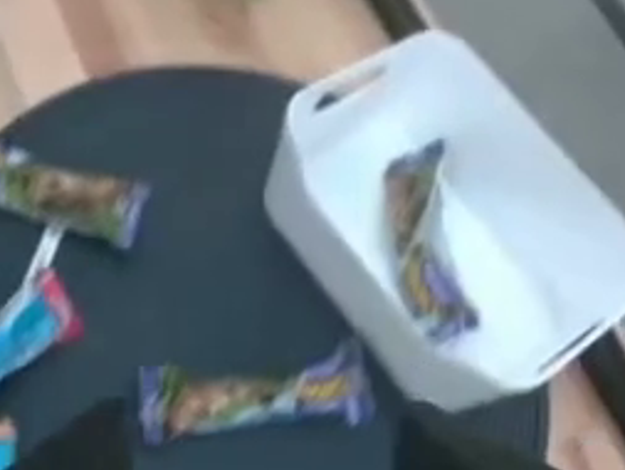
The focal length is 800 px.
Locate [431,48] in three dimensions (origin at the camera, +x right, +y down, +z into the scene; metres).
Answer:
(0.068, -0.110, 0.503)

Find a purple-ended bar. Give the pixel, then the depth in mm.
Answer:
(248,397), 418 mm

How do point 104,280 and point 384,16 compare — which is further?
point 384,16

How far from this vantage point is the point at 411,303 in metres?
0.477

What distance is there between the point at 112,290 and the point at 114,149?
9.6cm

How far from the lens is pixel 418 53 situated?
0.505 meters

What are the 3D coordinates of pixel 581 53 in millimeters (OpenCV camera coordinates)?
(635, -433, 2087)

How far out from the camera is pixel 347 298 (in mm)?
470

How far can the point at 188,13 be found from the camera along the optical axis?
562mm

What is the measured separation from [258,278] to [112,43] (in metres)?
0.189

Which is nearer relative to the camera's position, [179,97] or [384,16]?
[179,97]

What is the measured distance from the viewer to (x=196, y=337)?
0.448m

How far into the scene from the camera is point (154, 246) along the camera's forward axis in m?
0.467

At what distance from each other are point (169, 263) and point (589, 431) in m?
0.274

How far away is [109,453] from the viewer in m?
0.084

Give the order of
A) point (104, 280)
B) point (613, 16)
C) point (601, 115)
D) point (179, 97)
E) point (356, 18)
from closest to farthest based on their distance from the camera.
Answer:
point (104, 280) < point (179, 97) < point (356, 18) < point (601, 115) < point (613, 16)

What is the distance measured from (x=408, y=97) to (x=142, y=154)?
0.563ft

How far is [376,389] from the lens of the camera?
1.542 ft
